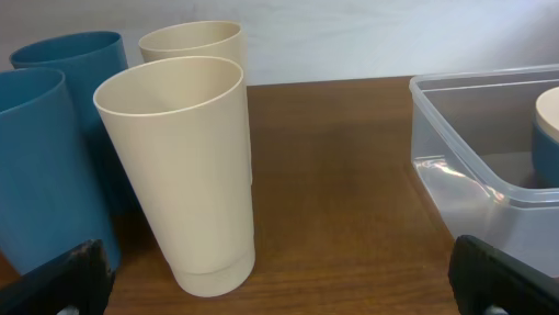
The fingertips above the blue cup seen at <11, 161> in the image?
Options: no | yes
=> no
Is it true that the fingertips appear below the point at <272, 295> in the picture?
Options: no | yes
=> no
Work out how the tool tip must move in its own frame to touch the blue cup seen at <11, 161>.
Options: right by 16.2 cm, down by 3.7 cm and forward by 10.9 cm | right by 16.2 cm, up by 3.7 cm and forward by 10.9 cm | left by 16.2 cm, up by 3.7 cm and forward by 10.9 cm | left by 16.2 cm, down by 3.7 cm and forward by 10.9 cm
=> left by 16.2 cm, down by 3.7 cm and forward by 10.9 cm
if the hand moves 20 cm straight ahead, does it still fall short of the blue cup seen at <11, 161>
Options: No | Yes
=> No
